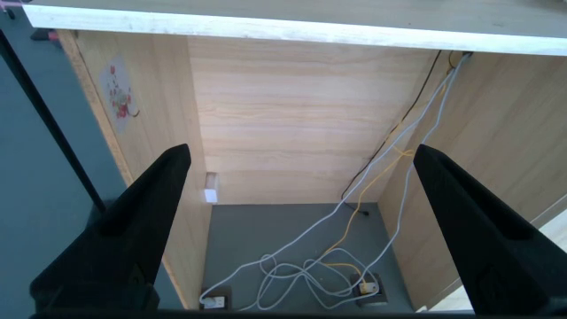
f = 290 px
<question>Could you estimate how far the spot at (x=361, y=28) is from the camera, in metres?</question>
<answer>around 0.281m</answer>
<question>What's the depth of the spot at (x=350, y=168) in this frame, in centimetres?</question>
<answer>around 116.2cm</answer>
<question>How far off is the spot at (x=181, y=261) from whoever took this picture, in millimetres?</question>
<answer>around 744mm</answer>
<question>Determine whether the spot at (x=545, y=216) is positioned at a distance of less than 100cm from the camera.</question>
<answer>yes</answer>
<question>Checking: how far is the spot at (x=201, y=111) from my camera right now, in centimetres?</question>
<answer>around 91.5cm</answer>
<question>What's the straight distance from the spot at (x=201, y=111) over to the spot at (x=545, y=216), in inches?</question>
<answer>around 34.9in</answer>
